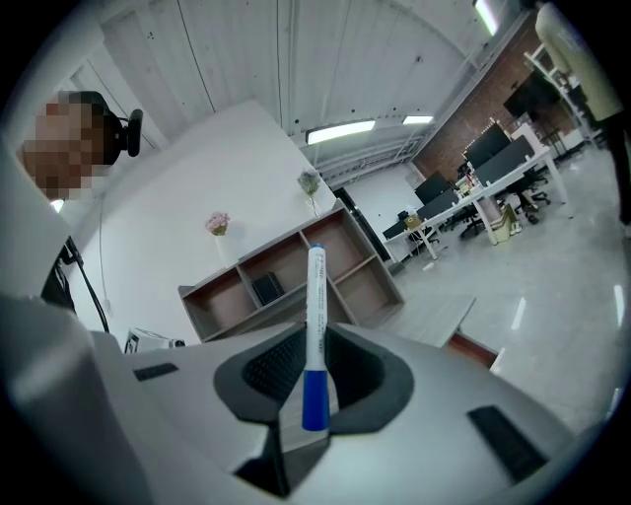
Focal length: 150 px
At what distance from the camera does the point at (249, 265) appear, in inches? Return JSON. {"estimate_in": 25.5}
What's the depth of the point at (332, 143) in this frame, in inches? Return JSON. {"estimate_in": 90.0}
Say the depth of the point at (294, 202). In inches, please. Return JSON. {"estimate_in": 31.5}
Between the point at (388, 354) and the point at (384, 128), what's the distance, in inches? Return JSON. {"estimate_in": 149.4}
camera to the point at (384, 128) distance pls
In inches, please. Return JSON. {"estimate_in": 95.1}
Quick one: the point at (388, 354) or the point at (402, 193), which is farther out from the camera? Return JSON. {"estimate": "point at (402, 193)"}
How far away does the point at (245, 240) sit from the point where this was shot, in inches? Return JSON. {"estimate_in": 28.7}
